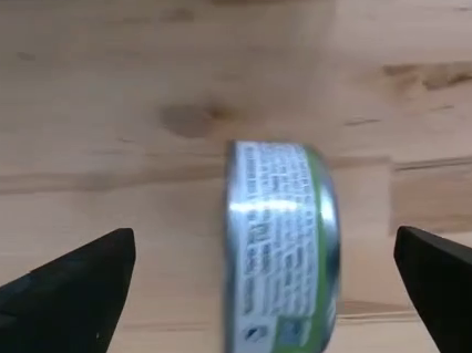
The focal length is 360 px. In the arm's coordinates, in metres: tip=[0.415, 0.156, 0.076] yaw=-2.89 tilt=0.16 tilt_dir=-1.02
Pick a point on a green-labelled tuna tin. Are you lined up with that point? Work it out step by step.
Green-labelled tuna tin: at (281, 224)
Spot straight below the gripper: (270, 242)
Gap right in the image ≈ 0.003 m
Gap up in the image ≈ 0.005 m
Image right, in the arm's axes = (cos(yaw), sin(yaw)) = (cos(-2.89), sin(-2.89)) = (-0.969, -0.249)
Image up, in the arm's axes = (-sin(yaw), cos(yaw)) = (0.249, -0.969)
Move = gap right * image right + gap up * image up = 0.003 * (-0.969, -0.249) + 0.005 * (0.249, -0.969) = (-0.002, -0.006) m
Goal = tip + move = (0.415, 0.156) + (-0.002, -0.006) = (0.413, 0.150) m
Distance to move = sqrt((-0.002)^2 + (-0.006)^2) = 0.006 m
Lined up (within 0.02 m)? 0.006 < 0.02, so yes
